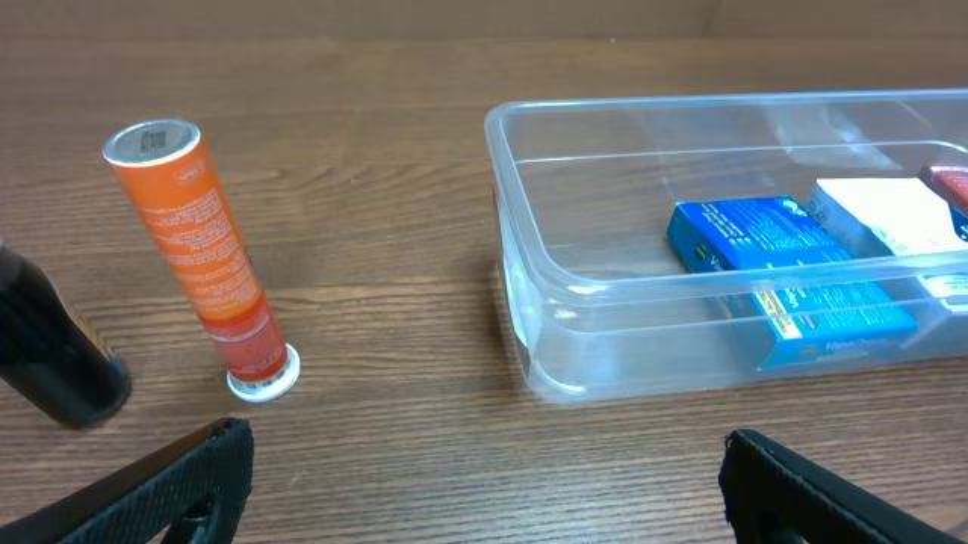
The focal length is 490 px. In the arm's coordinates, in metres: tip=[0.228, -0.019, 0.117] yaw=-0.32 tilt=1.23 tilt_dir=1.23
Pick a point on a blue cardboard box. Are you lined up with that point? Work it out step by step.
Blue cardboard box: pixel (835, 322)
Spot straight below the gripper: below the picture
Offset right in the picture ≈ 0.167 m
Offset up in the picture ≈ 0.101 m
Picture right, in the arm's axes = (cos(yaw), sin(yaw)) = (cos(-0.32), sin(-0.32)) = (0.949, -0.315)
Picture up, in the arm's axes = (-sin(yaw), cos(yaw)) = (0.315, 0.949)
Move = offset right × picture right + offset up × picture up = 0.167 × (0.949, -0.315) + 0.101 × (0.315, 0.949) = (0.190, 0.043) m
New position = tip + move = (0.228, -0.019) + (0.190, 0.043) = (0.418, 0.024) m
Length of the move = √(0.190² + 0.043²) = 0.195 m
Lined up (within 0.02 m)? 0.195 ≥ 0.02, so no
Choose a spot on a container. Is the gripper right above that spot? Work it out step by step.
Container: pixel (623, 331)
Spot straight below the gripper: below the picture
Offset right in the picture ≈ 0.060 m
Offset up in the picture ≈ 0.080 m
Picture right, in the arm's axes = (cos(yaw), sin(yaw)) = (cos(-0.32), sin(-0.32)) = (0.949, -0.315)
Picture up, in the arm's axes = (-sin(yaw), cos(yaw)) = (0.315, 0.949)
Move = offset right × picture right + offset up × picture up = 0.060 × (0.949, -0.315) + 0.080 × (0.315, 0.949) = (0.082, 0.057) m
New position = tip + move = (0.228, -0.019) + (0.082, 0.057) = (0.310, 0.038) m
Length of the move = √(0.082² + 0.057²) = 0.100 m
Lined up (within 0.02 m)? 0.100 ≥ 0.02, so no
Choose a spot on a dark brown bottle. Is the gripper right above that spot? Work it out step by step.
Dark brown bottle: pixel (62, 367)
Spot straight below the gripper: below the picture
Offset right in the picture ≈ -0.169 m
Offset up in the picture ≈ 0.069 m
Picture right, in the arm's axes = (cos(yaw), sin(yaw)) = (cos(-0.32), sin(-0.32)) = (0.949, -0.315)
Picture up, in the arm's axes = (-sin(yaw), cos(yaw)) = (0.315, 0.949)
Move = offset right × picture right + offset up × picture up = -0.169 × (0.949, -0.315) + 0.069 × (0.315, 0.949) = (-0.139, 0.119) m
New position = tip + move = (0.228, -0.019) + (-0.139, 0.119) = (0.089, 0.100) m
Length of the move = √((-0.139)² + 0.119²) = 0.183 m
Lined up (within 0.02 m)? 0.183 ≥ 0.02, so no
